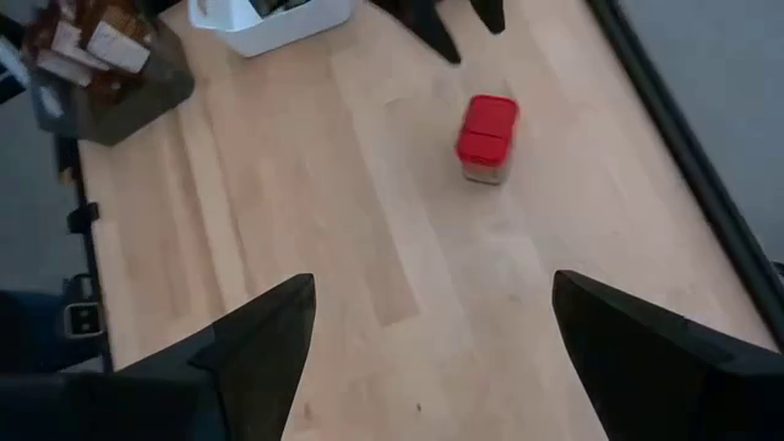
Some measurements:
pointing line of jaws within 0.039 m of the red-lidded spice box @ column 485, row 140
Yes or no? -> no
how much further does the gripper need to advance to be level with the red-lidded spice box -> about 0.274 m
